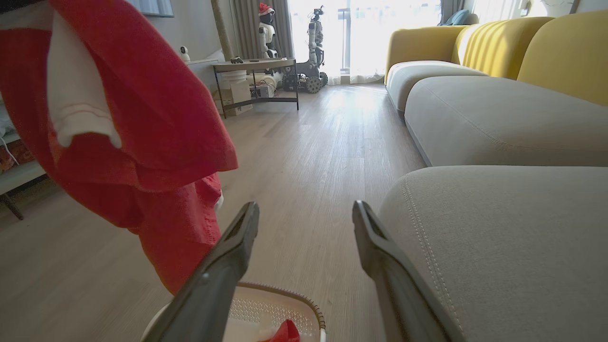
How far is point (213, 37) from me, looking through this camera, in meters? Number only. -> 2.972
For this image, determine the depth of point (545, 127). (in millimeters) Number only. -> 586
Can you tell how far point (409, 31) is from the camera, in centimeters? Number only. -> 249.2
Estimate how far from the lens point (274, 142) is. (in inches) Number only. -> 65.6
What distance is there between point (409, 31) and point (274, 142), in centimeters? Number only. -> 203.3
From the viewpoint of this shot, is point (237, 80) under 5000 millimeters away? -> yes
